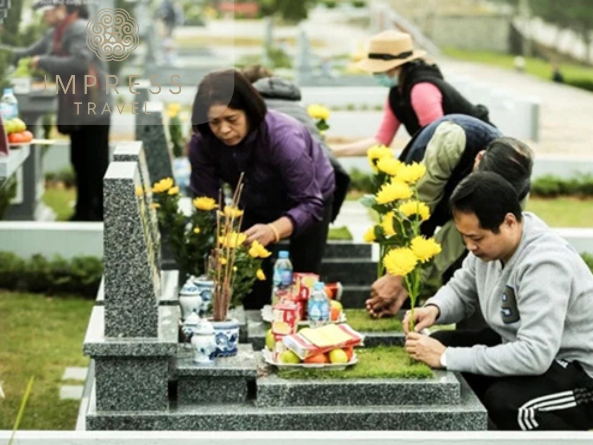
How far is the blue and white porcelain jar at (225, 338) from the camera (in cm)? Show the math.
Edges: (227, 319), (227, 357)
True size ≈ 12.3 cm
Size in pixels = 357 - 319 = 38 px
Focal length ≈ 2540 px
Distance = focal length × true size / size in pixels = 2540 × 12.3 / 38 = 822.2 cm
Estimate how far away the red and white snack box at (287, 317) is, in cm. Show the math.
Edges: (285, 299), (285, 335)
True size ≈ 12.4 cm
Size in pixels = 335 - 299 = 36 px
Distance = focal length × true size / size in pixels = 2540 × 12.4 / 36 = 874.9 cm
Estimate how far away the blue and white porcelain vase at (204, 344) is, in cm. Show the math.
Edges: (201, 319), (205, 364)
True size ≈ 14.4 cm
Size in pixels = √((205 - 201)² + (364 - 319)²) = 45 px
Distance = focal length × true size / size in pixels = 2540 × 14.4 / 45 = 812.8 cm
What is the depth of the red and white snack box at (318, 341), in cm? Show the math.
Edges: (286, 348), (358, 332)
True size ≈ 23.8 cm
Size in pixels = √((358 - 286)² + (348 - 332)²) = 74 px
Distance = focal length × true size / size in pixels = 2540 × 23.8 / 74 = 816.9 cm
